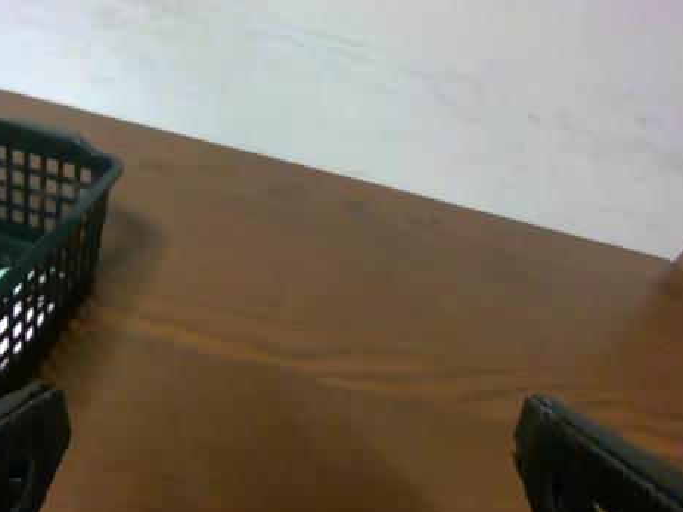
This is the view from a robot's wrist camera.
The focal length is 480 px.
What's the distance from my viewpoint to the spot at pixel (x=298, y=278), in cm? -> Estimated at 40.8 centimetres.
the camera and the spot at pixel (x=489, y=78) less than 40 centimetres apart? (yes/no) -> No.
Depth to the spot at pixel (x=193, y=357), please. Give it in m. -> Approximately 0.302 metres.
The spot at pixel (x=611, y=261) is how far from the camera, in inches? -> Estimated at 25.4 inches.
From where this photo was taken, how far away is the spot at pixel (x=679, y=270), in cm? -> The camera is 68.6 centimetres from the spot at pixel (x=679, y=270).
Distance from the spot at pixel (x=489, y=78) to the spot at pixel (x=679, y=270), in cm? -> My estimate is 37.7 centimetres.
